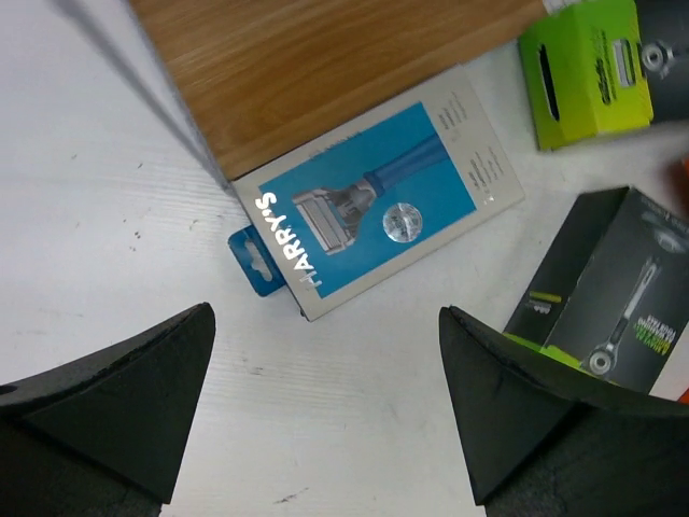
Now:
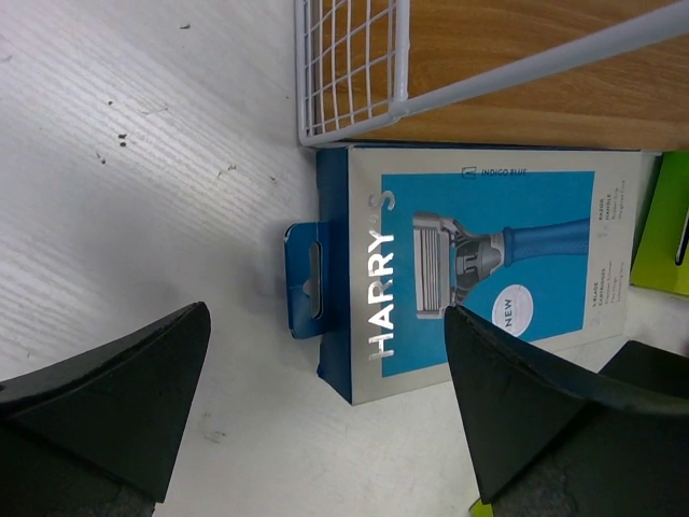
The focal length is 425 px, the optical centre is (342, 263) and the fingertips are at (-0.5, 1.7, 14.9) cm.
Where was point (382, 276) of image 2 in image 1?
[289, 240]
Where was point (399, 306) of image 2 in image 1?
[311, 253]
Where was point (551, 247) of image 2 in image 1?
[412, 167]
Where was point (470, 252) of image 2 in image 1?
[346, 200]
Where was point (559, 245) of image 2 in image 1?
[418, 163]
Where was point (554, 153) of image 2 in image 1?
[377, 108]
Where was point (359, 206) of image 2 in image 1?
[253, 209]
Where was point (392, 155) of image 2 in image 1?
[259, 173]
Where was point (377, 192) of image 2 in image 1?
[260, 197]
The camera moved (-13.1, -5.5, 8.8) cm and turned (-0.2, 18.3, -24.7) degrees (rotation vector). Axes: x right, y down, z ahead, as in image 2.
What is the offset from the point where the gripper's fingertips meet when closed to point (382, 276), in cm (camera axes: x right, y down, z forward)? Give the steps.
Same point in image 1: (289, 240)
Lens distortion: small
With the camera's turn undone = (289, 240) rotated by (0.2, -18.3, 24.7) degrees = (162, 184)
Parallax in x = 162 − 382 = -220 px
Pixels from centre = 162 − 342 = -180 px
Depth = (focal length × move right − pixels from centre × move ahead) ÷ parallax = (425 × (-13.1) − (-180) × 8.8) ÷ (-220) = (-5567.5 − (-1584)) ÷ (-220) = -3983.5 ÷ (-220) = 18.1 cm
Right of the camera = (x − centre x) × depth ÷ focal length = (382 − 342) × 18.1 ÷ 425 = 1.7 cm
Down from the camera = (y − centre y) × depth ÷ focal length = (276 − 263) × 18.1 ÷ 425 = 0.6 cm
From the fingertips = (right, down, depth) − fingertips = (1.7, 0.6, 18.1) − (-0.5, 1.7, 14.9) = (2.2, -1.1, 3.2) cm
Between the fingers? no
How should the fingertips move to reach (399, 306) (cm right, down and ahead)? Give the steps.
Same point in image 1: (311, 253)
Lens distortion: small
With the camera's turn undone = (311, 253) rotated by (0.2, -18.3, 24.7) degrees = (179, 207)
Parallax in x = 179 − 399 = -220 px
Pixels from centre = 179 − 342 = -163 px
Depth = (focal length × move right − pixels from centre × move ahead) ÷ parallax = (425 × (-13.1) − (-163) × 8.8) ÷ (-220) = (-5567.5 − (-1434.4)) ÷ (-220) = -4133.1 ÷ (-220) = 18.8 cm
Right of the camera = (x − centre x) × depth ÷ focal length = (399 − 342) × 18.8 ÷ 425 = 2.5 cm
Down from the camera = (y − centre y) × depth ÷ focal length = (306 − 263) × 18.8 ÷ 425 = 1.9 cm
From the fingertips = (right, down, depth) − fingertips = (2.5, 1.9, 18.8) − (-0.5, 1.7, 14.9) = (3.0, 0.2, 3.9) cm
Between the fingers? no
